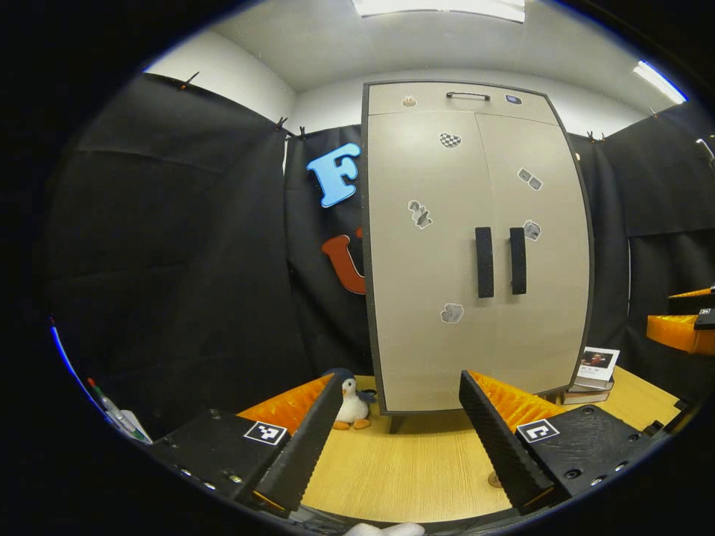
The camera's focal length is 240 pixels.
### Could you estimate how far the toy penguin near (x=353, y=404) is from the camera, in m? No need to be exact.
Its depth is about 0.66 m.

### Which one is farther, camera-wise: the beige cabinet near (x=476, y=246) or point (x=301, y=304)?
Point (x=301, y=304) sits farther back.

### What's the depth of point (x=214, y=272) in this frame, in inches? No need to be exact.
29 in from the camera.

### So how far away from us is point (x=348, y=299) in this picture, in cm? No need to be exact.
117 cm from the camera.

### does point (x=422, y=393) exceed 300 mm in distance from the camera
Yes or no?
yes

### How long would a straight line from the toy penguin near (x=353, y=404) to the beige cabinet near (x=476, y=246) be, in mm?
Best guess: 644 mm.

